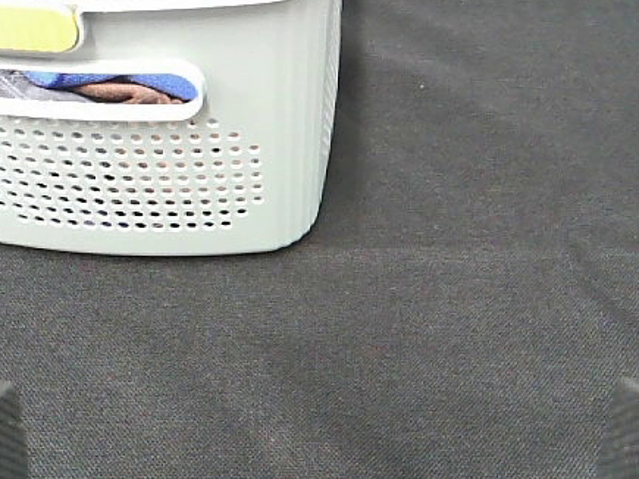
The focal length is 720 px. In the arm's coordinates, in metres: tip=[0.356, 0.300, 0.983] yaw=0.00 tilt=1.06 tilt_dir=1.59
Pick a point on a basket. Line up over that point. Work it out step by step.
Basket: at (144, 143)
Spot straight below the gripper: below the picture
Offset right in the picture ≈ -0.091 m
Offset up in the picture ≈ 0.233 m
Picture right, in the arm's axes = (cos(yaw), sin(yaw)) = (cos(0.00), sin(0.00)) = (1.000, 0.000)
Picture up, in the arm's axes = (-sin(yaw), cos(yaw)) = (0.000, 1.000)
Move = offset right * picture right + offset up * picture up = -0.091 * (1.000, 0.000) + 0.233 * (0.000, 1.000) = (-0.091, 0.233) m
Goal = tip + move = (0.356, 0.300) + (-0.091, 0.233) = (0.265, 0.533) m
Distance to move = sqrt((-0.091)^2 + 0.233^2) = 0.250 m
Lined up already (within 0.02 m)? 0.250 >= 0.02, so no
